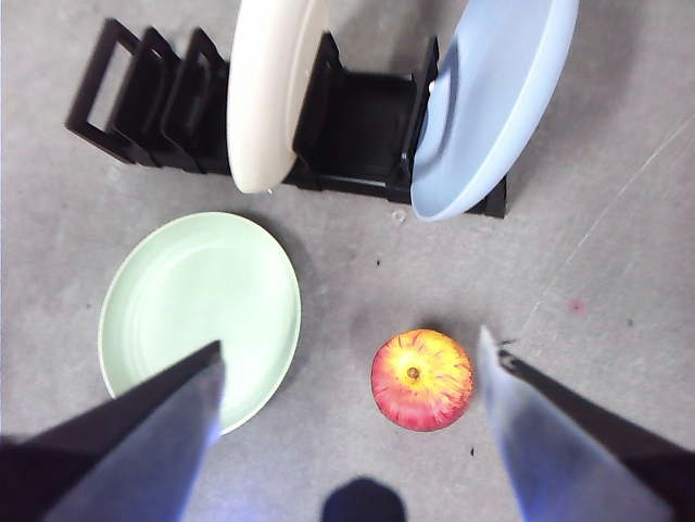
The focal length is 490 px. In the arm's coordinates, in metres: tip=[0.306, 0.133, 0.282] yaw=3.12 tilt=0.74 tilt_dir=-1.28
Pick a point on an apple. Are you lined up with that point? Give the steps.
Apple: at (424, 380)
Spot straight below the gripper: (435, 398)
Offset right in the picture ≈ -0.008 m
Offset up in the picture ≈ 0.012 m
Picture right, in the arm's axes = (cos(yaw), sin(yaw)) = (cos(3.12), sin(3.12)) = (-1.000, 0.022)
Picture up, in the arm's axes = (-sin(yaw), cos(yaw)) = (-0.022, -1.000)
Move = offset right × picture right + offset up × picture up = -0.008 × (-1.000, 0.022) + 0.012 × (-0.022, -1.000) = (0.008, -0.012) m
Goal = tip + move = (0.306, 0.133) + (0.008, -0.012) = (0.314, 0.121) m
Length of the move = √(0.008² + (-0.012)²) = 0.014 m
Lined up (within 0.02 m)? 0.014 < 0.02, so yes
